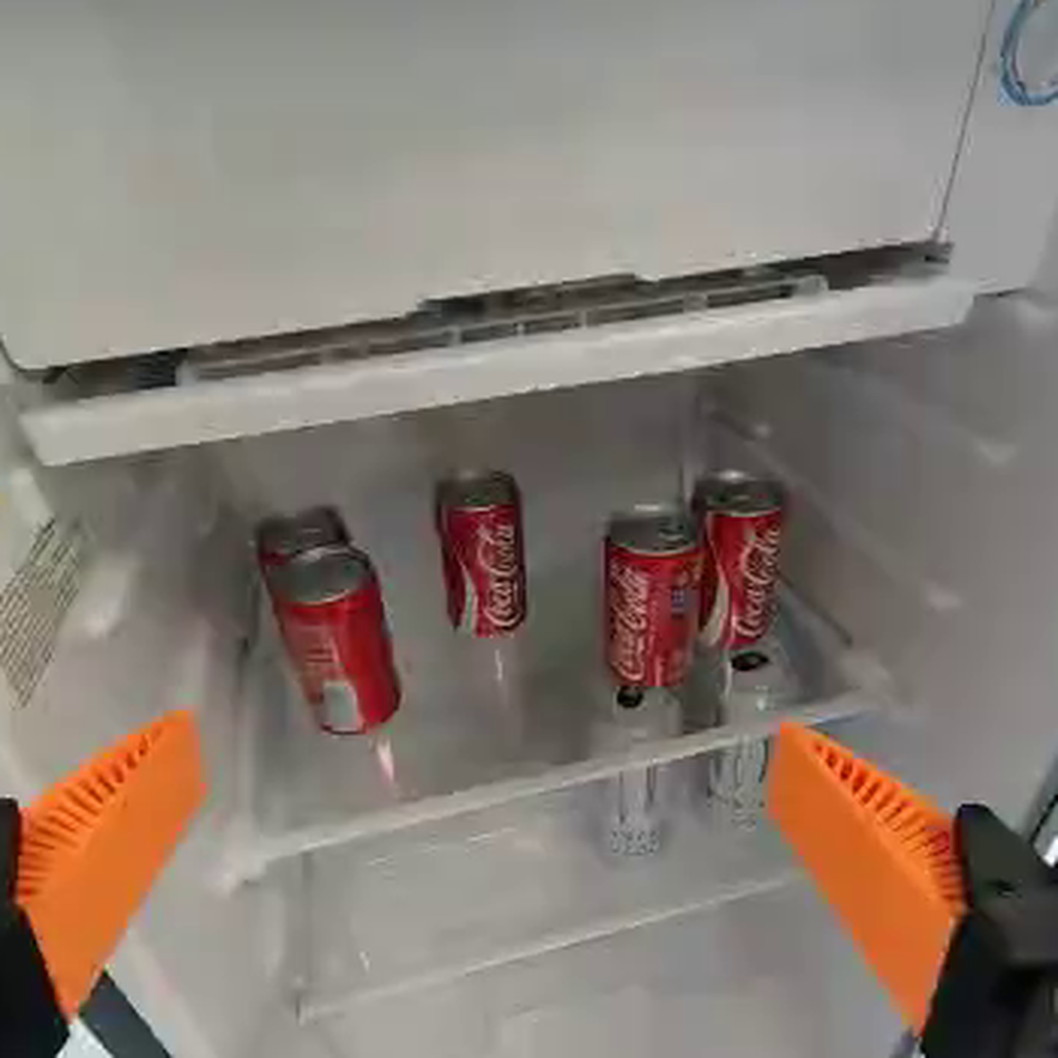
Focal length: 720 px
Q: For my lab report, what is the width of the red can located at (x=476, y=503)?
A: 0.052 m
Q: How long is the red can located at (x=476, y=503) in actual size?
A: 0.114 m
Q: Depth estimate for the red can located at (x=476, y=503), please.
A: 0.454 m
